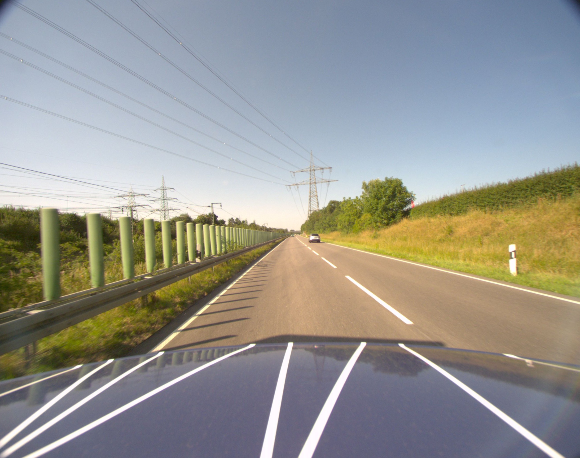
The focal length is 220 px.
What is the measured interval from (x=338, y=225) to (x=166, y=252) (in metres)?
47.7

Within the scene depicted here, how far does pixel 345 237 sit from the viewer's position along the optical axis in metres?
39.3

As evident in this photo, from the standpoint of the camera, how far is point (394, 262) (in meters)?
11.0

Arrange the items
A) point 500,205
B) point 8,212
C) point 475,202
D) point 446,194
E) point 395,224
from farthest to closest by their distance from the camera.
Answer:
point 8,212 → point 395,224 → point 446,194 → point 475,202 → point 500,205

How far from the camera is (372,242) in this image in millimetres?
23300

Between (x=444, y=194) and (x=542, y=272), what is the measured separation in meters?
16.0

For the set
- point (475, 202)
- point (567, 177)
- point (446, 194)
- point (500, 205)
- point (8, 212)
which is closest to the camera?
point (567, 177)

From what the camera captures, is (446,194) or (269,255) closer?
(269,255)

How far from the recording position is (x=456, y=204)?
18.5 meters

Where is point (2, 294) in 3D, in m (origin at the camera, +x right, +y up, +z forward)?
(-5.74, -1.30, 4.27)

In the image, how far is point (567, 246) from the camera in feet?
25.5

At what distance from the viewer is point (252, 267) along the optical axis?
10749mm

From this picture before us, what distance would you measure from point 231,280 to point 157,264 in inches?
120

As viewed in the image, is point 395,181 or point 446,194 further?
point 395,181

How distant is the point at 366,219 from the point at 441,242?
783 inches

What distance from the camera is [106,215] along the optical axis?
4323cm

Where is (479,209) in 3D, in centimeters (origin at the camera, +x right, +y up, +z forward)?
(1425, 147, 1622)

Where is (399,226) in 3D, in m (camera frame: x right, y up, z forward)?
(12.47, 0.21, 24.54)

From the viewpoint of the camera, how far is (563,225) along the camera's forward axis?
9248 mm

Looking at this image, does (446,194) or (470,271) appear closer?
(470,271)

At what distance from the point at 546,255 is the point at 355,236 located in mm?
27672

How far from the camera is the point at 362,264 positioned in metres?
10.6

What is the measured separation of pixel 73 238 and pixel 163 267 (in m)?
36.7
